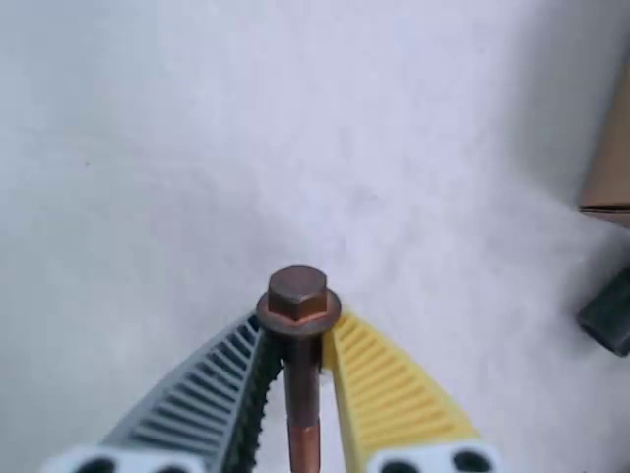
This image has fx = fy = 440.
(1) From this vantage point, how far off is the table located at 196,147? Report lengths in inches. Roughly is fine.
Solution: It's roughly 7 inches from the lens.
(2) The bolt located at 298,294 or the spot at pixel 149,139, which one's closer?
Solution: The bolt located at 298,294 is closer.
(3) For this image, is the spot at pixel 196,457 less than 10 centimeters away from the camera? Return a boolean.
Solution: True
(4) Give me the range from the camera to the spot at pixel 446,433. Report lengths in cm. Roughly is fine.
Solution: That's 8 centimeters.
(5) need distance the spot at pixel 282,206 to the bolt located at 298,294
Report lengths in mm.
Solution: The distance is about 63 millimeters.
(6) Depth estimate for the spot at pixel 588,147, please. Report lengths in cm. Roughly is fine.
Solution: About 16 centimeters from the camera.
